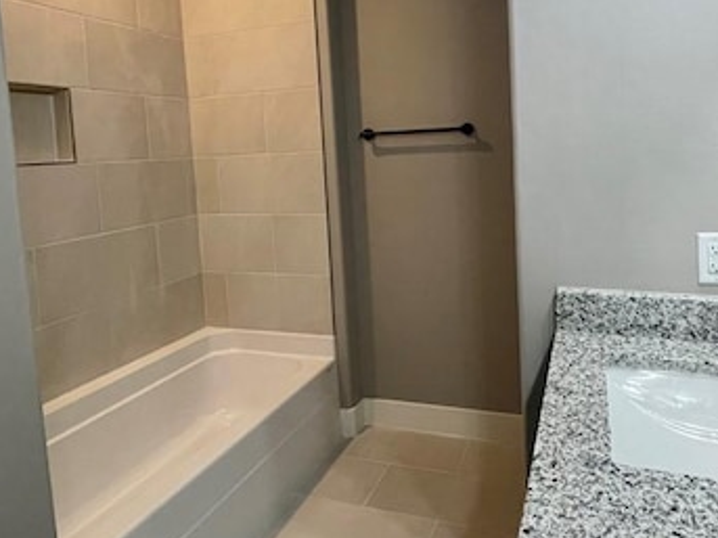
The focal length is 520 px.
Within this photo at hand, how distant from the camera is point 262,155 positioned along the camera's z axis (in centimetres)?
237

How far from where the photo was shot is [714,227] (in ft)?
3.66

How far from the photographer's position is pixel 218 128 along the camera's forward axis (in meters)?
2.41

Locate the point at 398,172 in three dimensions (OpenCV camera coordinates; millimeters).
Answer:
(184, -446, 2278)

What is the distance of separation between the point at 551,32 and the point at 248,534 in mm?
1784

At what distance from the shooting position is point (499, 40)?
6.39 ft

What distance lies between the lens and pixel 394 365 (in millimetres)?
2508

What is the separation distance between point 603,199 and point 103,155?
1810mm

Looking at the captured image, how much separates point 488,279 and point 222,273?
1.26m

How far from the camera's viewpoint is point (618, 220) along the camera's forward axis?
3.89 ft

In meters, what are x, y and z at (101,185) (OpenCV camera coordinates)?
(-0.98, -0.34, 2.06)

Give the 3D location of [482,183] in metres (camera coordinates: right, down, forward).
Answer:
(0.52, -0.37, 2.12)

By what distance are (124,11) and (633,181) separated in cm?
200

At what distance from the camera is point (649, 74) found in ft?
3.53

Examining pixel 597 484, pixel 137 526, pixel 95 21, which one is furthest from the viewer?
pixel 95 21

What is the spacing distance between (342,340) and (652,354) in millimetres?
1505

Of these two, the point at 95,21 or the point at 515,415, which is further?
the point at 515,415

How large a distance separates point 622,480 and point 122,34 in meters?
2.22

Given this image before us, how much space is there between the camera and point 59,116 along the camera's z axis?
1913mm

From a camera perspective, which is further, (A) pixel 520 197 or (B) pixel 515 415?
(B) pixel 515 415

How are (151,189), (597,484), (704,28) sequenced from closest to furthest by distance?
(597,484)
(704,28)
(151,189)

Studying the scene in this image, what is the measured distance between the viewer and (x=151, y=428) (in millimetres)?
2323
